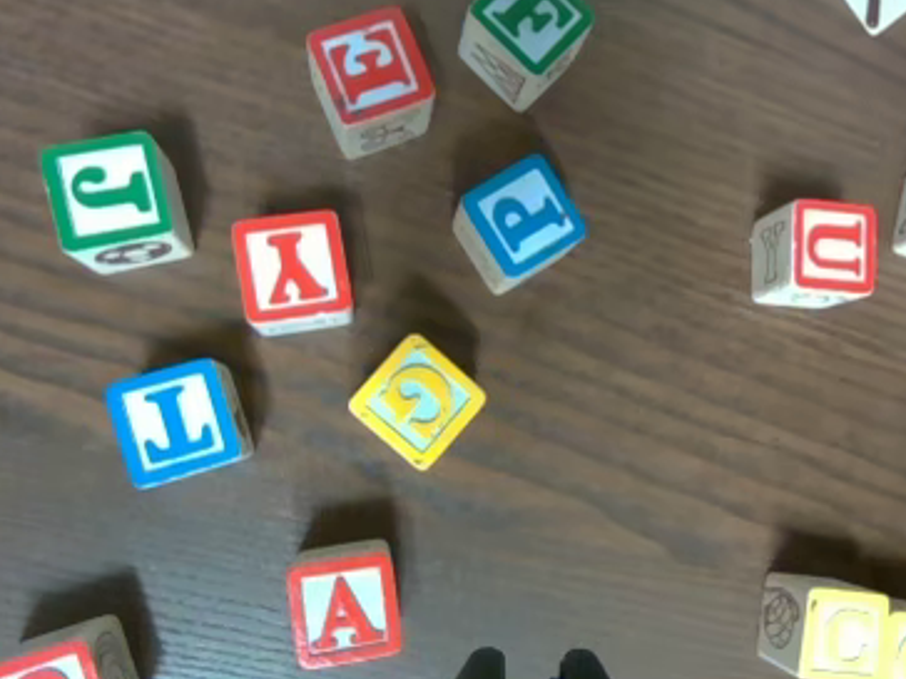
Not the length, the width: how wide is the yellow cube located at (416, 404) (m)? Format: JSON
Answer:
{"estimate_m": 0.030}
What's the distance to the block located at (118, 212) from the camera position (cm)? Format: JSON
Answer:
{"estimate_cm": 22.3}
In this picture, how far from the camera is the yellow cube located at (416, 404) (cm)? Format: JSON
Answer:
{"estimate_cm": 23.8}
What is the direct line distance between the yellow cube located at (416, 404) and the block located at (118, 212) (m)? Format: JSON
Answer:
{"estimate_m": 0.098}
